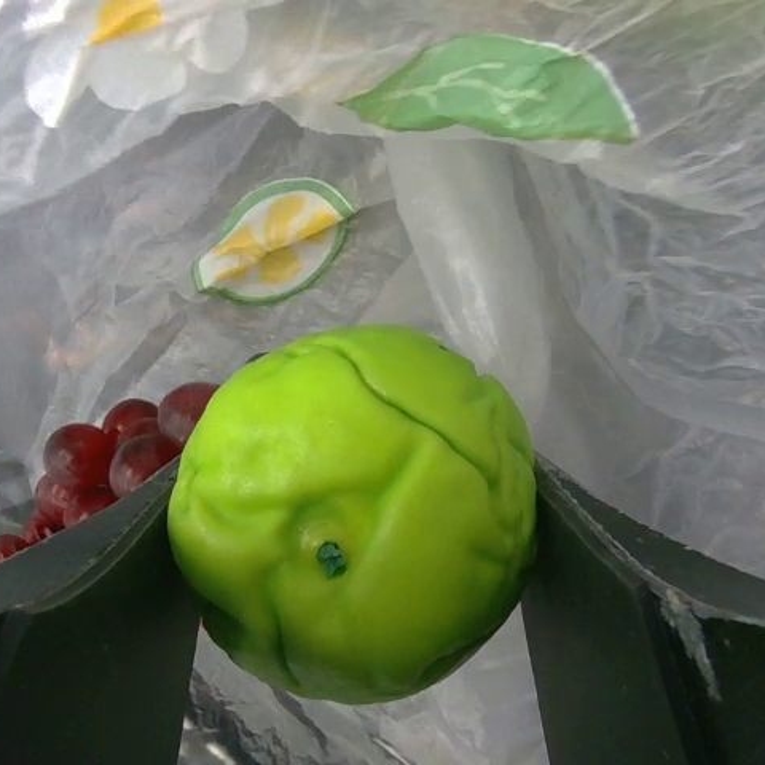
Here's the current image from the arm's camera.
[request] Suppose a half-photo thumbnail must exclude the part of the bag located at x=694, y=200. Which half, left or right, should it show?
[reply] Left.
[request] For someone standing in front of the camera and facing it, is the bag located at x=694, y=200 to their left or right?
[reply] Left.
